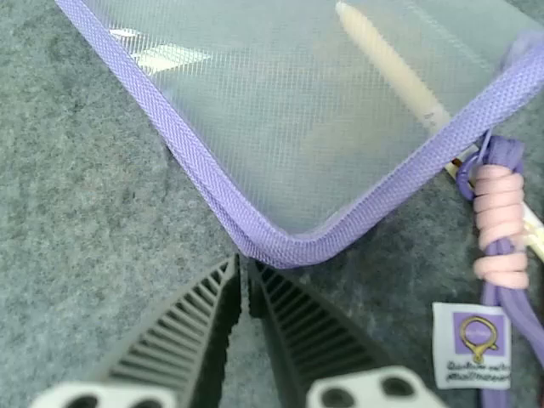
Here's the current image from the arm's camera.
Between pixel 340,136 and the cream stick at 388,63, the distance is 43mm.
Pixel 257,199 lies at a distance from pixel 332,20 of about 95mm.
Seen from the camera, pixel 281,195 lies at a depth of 162mm.
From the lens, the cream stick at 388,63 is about 177mm away.
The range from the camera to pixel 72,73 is 180mm.
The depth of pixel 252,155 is 167mm.
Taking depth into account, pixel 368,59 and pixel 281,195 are 77mm apart.
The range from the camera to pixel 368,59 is 178mm.
